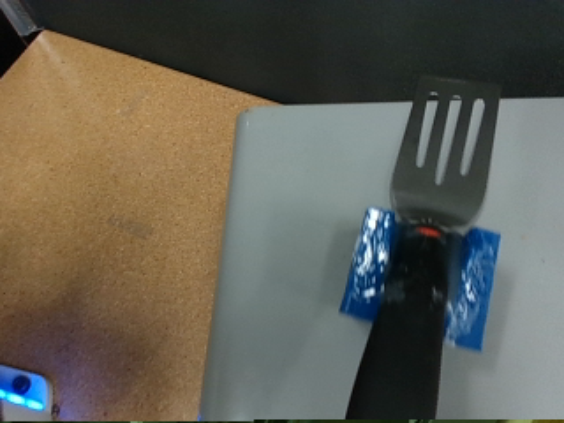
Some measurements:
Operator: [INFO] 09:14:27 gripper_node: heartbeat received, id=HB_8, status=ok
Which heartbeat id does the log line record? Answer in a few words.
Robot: HB_8
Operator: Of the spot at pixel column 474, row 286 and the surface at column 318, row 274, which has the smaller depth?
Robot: The spot at pixel column 474, row 286.
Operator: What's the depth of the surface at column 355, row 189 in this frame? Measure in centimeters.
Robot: ~26.1 centimetres.
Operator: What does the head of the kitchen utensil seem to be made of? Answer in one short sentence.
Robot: It seems to be made of metal.
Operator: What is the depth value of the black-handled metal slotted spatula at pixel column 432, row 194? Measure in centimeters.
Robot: ~24.9 centimetres.
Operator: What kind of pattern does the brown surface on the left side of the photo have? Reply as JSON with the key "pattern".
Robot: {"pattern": "speckled"}
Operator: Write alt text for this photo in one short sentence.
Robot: A slotted spatula with a black handle lies across shiny blue material over a flat grey surface.
